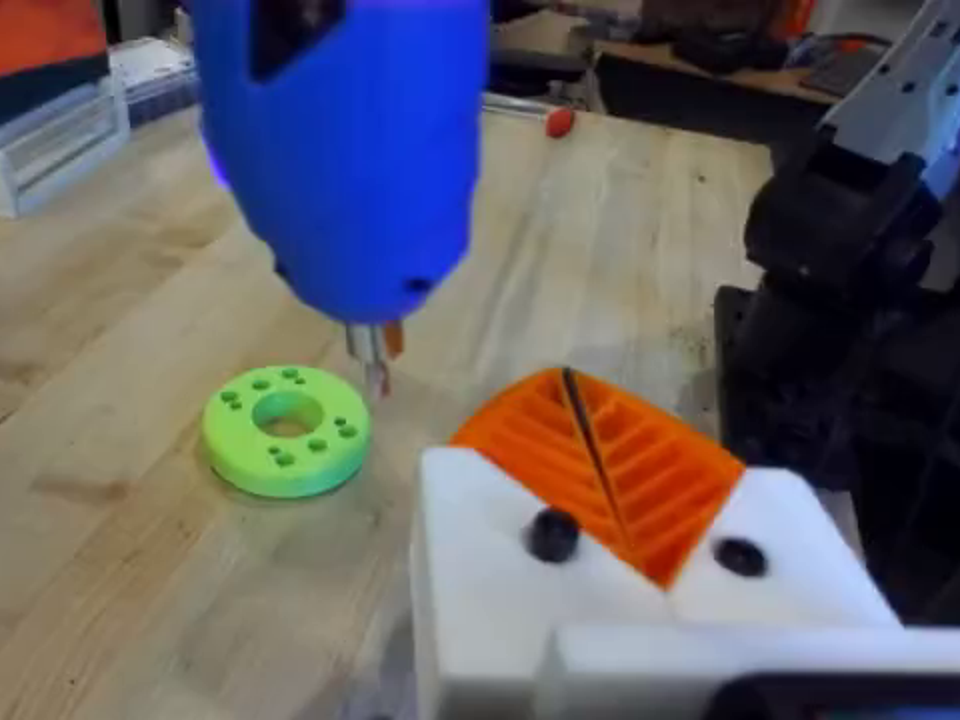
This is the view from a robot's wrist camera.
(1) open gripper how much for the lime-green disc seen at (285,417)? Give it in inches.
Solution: Somewhere near 3.4 in.
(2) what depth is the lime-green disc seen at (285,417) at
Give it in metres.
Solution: Its depth is about 0.403 m.
